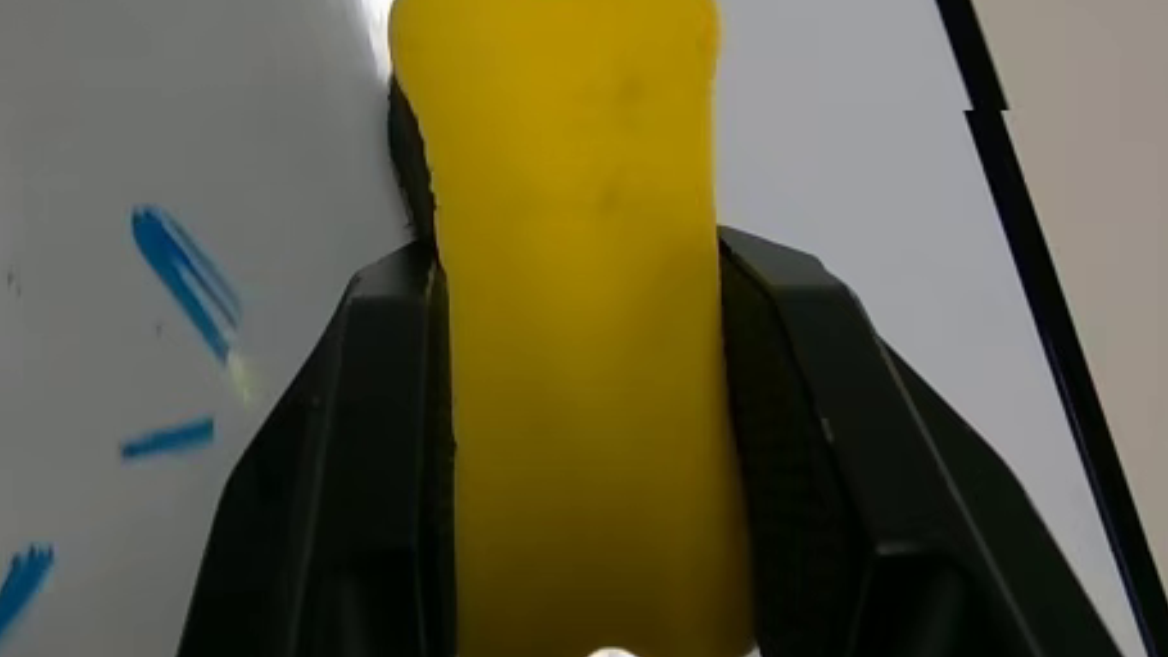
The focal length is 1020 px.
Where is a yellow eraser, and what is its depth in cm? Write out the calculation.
Pixel: (568, 155)
Edges: (451, 331), (720, 310)
Apparent span = sqrt((720 - 451)^2 + (331 - 310)^2) = 270 px
Actual span ≈ 2.3 cm
Depth = focal length * actual span / apparent span = 1020 * 2.3 / 270 = 8.7 cm
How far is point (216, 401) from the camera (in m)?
0.107
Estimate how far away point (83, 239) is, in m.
0.107
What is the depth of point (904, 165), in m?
0.114
